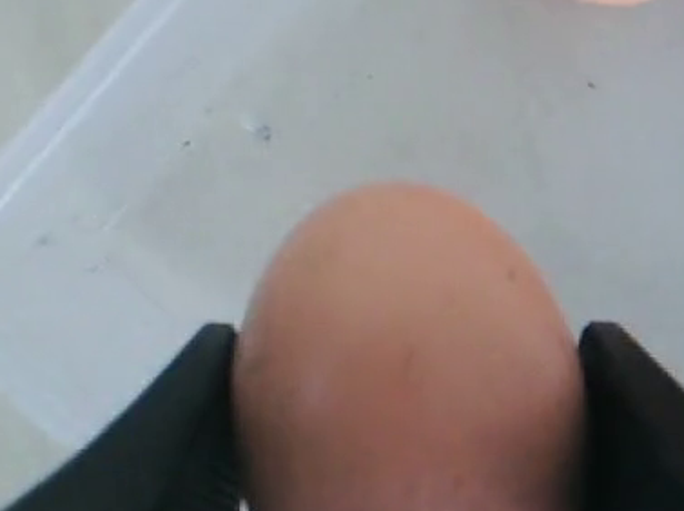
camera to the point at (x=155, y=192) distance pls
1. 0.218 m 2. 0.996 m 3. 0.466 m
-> 1.
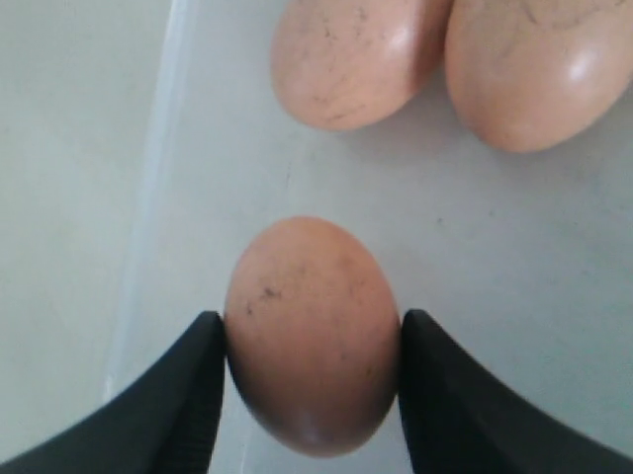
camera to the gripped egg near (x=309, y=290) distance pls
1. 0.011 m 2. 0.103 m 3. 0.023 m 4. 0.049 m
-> 2.
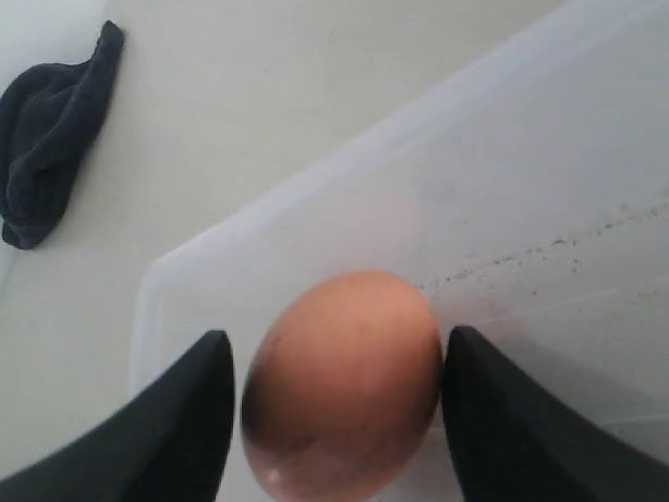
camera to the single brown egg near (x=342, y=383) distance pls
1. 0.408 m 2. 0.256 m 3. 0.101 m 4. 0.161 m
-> 3.
